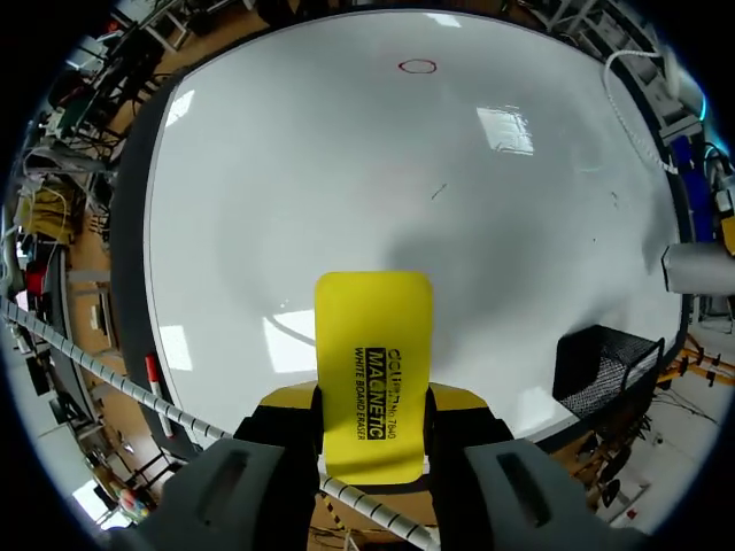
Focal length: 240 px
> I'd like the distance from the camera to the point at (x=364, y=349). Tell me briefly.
It's 0.089m away.
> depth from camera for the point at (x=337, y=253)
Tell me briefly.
The depth is 0.189m.
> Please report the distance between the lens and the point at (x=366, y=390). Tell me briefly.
The point at (x=366, y=390) sits about 0.088m away.
